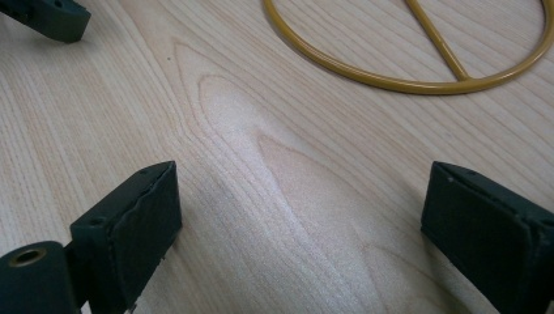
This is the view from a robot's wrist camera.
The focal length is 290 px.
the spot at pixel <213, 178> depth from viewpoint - 11.1cm
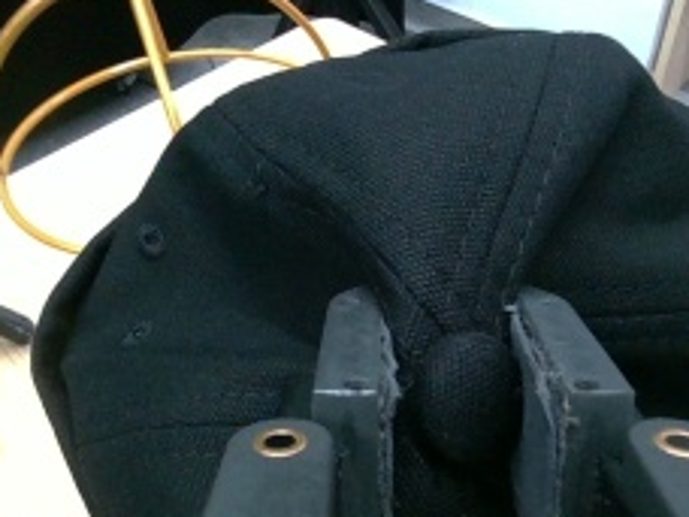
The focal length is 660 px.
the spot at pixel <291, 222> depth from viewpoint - 12.1cm
